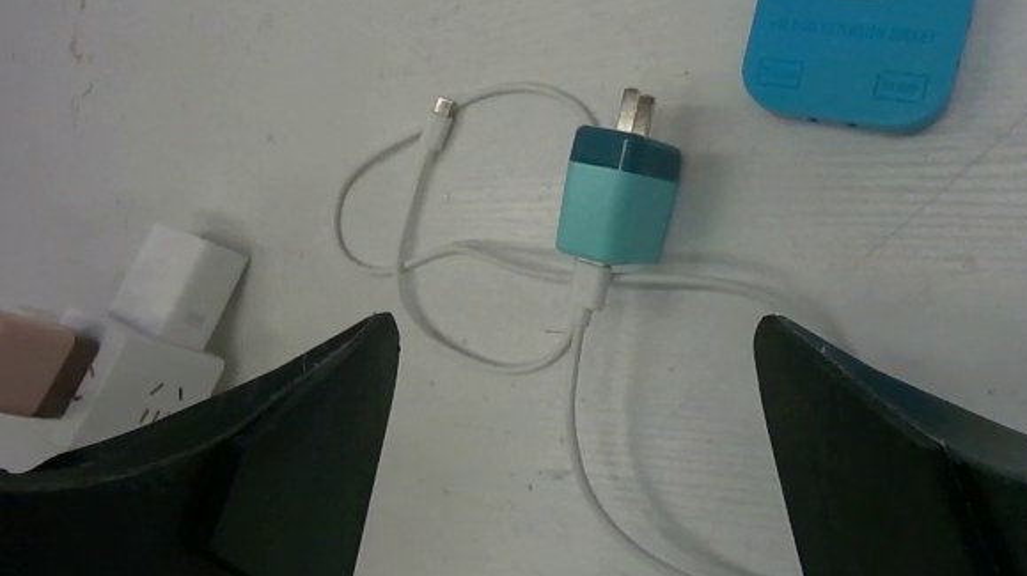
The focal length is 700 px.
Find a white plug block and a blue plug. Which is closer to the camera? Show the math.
White plug block: at (174, 291), depth ≈ 36.8 cm
Blue plug: at (621, 185), depth ≈ 22.9 cm
Compare the depths: 22.9 < 36.8
Answer: blue plug
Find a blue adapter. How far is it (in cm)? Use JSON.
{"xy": [857, 38], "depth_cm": 21.6}
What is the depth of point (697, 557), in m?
0.253
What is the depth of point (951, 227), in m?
0.216
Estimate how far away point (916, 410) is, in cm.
9.2
